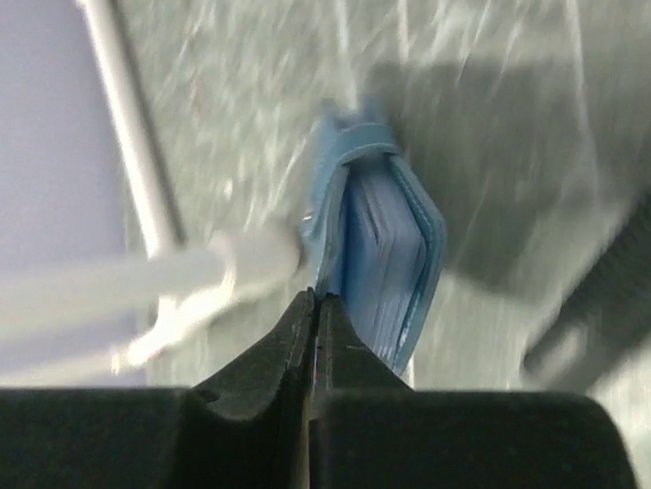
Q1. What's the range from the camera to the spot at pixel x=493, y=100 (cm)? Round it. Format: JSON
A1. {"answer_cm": 17}

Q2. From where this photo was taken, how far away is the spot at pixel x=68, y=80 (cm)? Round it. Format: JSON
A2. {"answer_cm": 60}

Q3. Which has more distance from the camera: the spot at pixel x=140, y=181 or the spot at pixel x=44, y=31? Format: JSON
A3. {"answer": "spot at pixel x=44, y=31"}

